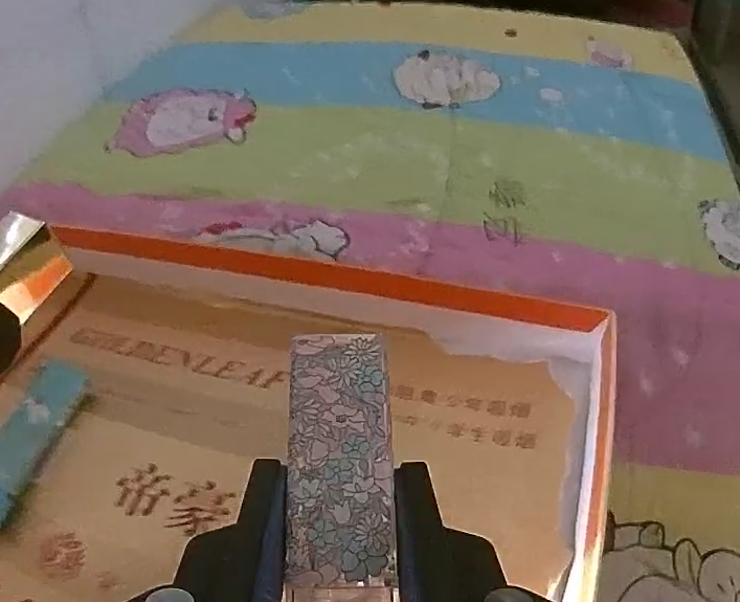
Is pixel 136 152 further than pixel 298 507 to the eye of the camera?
Yes

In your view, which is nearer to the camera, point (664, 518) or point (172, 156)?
point (664, 518)

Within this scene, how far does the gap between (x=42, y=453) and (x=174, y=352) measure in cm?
7.7

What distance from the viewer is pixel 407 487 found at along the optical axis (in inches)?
4.28

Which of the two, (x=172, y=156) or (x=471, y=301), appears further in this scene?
(x=172, y=156)

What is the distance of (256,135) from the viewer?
0.428 m

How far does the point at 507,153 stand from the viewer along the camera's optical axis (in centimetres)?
39.7

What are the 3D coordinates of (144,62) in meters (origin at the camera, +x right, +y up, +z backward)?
(-0.221, 0.238, -0.583)

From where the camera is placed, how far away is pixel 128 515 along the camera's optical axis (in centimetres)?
22.2

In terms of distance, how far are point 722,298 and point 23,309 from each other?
0.309m

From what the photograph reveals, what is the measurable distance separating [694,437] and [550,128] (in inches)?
9.91

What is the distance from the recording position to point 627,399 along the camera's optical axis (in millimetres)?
258

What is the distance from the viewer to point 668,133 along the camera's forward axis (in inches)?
16.50

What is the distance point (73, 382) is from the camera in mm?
252

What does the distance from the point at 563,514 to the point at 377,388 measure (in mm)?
132

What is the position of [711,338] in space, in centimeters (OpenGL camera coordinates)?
(16.4, -1.7, -27.9)

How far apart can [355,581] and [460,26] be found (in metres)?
0.565

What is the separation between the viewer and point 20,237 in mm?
149

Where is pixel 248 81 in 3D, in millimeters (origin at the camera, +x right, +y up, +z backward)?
(-98, 180, -500)

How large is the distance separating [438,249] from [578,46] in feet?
1.061

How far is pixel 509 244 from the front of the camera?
0.333 meters

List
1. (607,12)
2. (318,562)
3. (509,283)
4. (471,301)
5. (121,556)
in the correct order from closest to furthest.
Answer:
(318,562) → (121,556) → (471,301) → (509,283) → (607,12)

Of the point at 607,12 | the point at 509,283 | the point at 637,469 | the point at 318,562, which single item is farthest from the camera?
the point at 607,12
